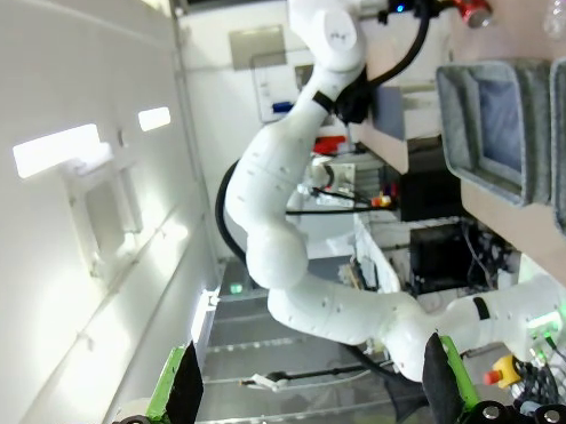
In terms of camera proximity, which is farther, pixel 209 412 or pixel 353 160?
pixel 209 412

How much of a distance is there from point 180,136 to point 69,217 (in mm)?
2968

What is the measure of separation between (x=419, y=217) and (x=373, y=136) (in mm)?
561

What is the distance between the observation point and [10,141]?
1.886m

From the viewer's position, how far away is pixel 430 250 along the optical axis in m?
2.714

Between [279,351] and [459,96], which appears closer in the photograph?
[459,96]

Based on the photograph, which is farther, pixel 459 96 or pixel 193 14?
pixel 193 14

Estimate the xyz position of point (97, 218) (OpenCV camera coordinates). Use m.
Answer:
(-1.291, 0.035, 2.750)

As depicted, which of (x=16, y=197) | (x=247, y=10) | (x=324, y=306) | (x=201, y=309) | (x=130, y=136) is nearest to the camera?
(x=324, y=306)

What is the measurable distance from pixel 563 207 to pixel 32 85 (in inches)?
102.27

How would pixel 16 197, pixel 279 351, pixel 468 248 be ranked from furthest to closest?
pixel 279 351 > pixel 468 248 > pixel 16 197

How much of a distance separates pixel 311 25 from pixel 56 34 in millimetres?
2519

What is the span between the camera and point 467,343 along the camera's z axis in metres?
0.760

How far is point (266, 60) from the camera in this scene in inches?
222.83

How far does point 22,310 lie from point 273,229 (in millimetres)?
1731

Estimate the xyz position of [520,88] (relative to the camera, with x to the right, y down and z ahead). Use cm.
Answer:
(32.4, -17.3, 49.5)

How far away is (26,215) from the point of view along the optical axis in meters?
1.952

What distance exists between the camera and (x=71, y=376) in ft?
6.646

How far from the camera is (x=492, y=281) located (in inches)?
99.14

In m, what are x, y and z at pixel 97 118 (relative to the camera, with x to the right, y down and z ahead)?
(-1.421, -0.739, 2.987)

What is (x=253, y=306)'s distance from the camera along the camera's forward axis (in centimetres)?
511.6

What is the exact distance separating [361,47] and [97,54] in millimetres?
3067

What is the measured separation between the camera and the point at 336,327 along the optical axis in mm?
759
